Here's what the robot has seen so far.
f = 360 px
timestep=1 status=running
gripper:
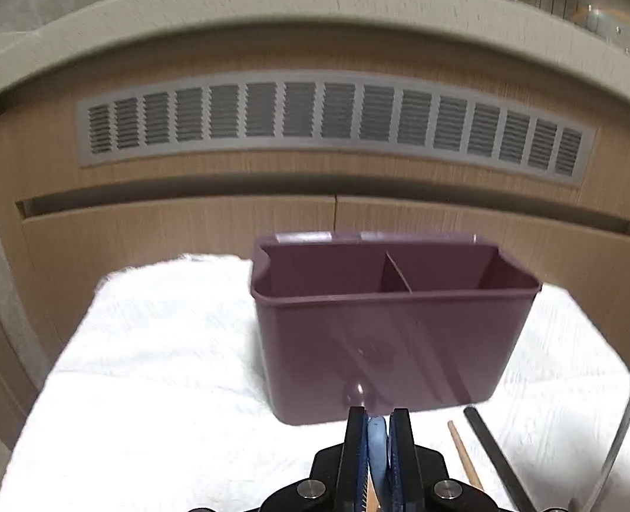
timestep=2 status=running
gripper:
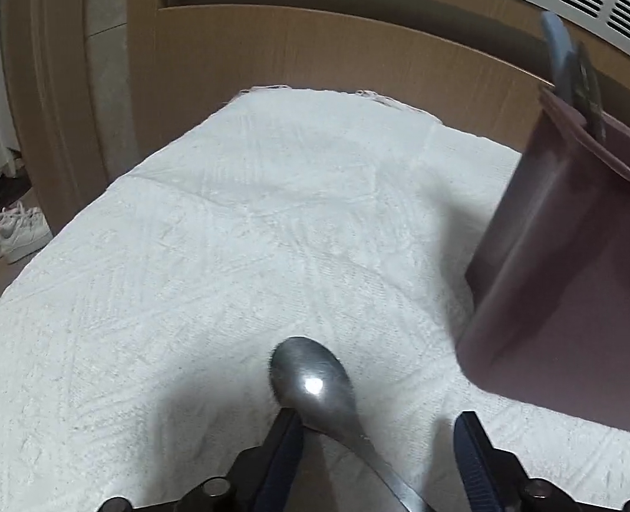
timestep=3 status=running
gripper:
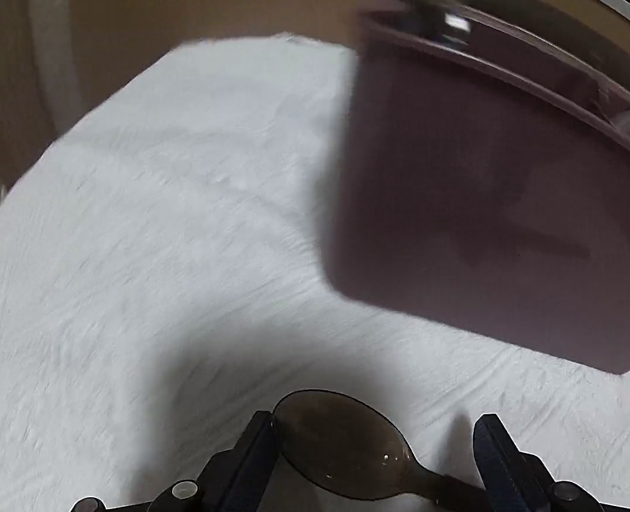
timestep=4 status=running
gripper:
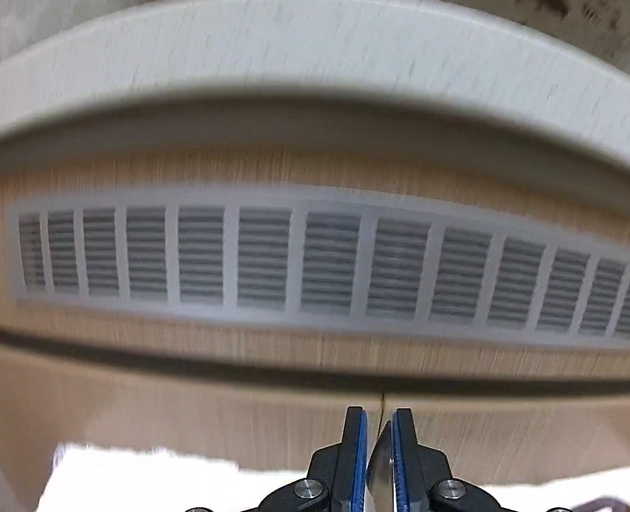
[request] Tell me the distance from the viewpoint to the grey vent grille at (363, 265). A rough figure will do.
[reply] ~200 millimeters
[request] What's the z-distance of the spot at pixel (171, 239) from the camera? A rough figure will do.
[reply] ~205 millimeters
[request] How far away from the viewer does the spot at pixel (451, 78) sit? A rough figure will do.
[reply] ~151 millimeters
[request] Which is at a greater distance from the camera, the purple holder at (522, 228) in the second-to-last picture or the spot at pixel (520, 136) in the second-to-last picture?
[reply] the purple holder at (522, 228) in the second-to-last picture
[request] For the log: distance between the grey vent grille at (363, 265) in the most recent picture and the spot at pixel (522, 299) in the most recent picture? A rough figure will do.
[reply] ~103 millimeters
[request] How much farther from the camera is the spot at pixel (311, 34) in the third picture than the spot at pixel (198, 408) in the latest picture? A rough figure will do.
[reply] 39 millimeters
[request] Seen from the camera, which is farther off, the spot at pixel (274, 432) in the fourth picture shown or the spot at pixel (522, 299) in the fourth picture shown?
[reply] the spot at pixel (274, 432) in the fourth picture shown
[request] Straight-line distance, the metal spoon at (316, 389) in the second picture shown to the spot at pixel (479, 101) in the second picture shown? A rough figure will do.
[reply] ~254 millimeters
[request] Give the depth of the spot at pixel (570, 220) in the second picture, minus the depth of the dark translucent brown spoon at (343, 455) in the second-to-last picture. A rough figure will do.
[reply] -29 millimeters
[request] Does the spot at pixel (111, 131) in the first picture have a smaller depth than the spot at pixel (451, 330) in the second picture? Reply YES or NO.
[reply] NO
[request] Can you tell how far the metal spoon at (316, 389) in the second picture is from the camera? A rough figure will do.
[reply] ~120 millimeters
